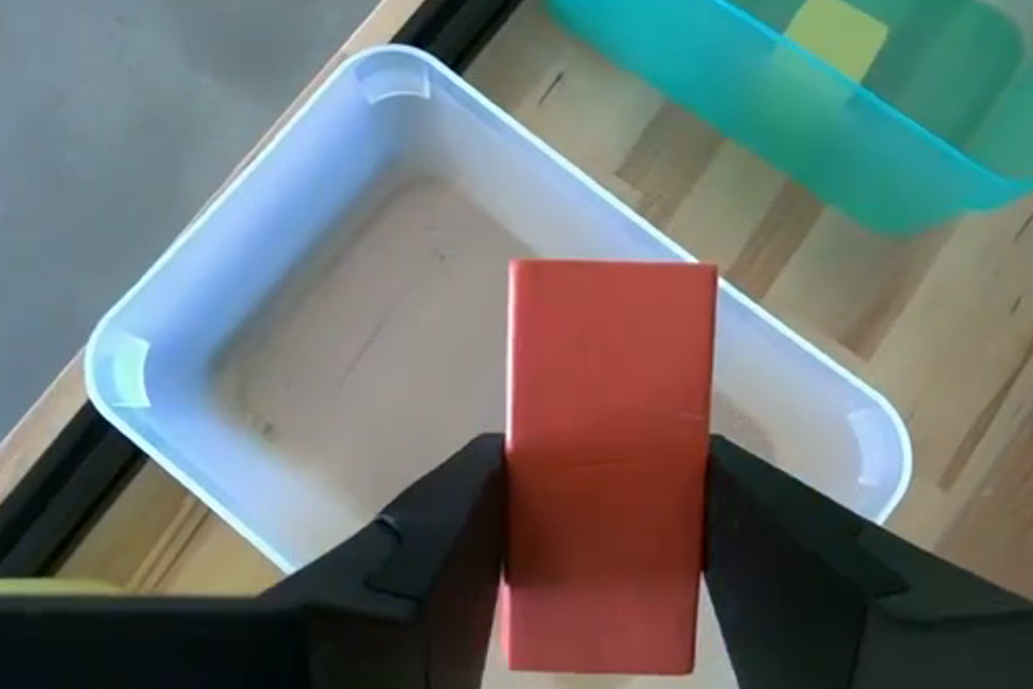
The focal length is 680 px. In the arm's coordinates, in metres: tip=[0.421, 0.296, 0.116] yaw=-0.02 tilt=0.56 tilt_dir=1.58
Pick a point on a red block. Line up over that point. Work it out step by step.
Red block: at (609, 461)
Going straight down, the gripper lands at: (608, 469)
Error right in the picture ≈ -0.001 m
Error up in the picture ≈ 0.001 m
Picture right, in the arm's axes = (cos(yaw), sin(yaw)) = (cos(-0.02), sin(-0.02)) = (1.000, -0.020)
Picture up, in the arm's axes = (-sin(yaw), cos(yaw)) = (0.020, 1.000)
Move = error right × picture right + error up × picture up = -0.001 × (1.000, -0.020) + 0.001 × (0.020, 1.000) = (-0.001, 0.001) m
New position = tip + move = (0.421, 0.296) + (-0.001, 0.001) = (0.420, 0.297) m
Distance to move = √((-0.001)² + 0.001²) = 0.001 m
Already lined up (within 0.02 m)? 0.001 < 0.02, so yes
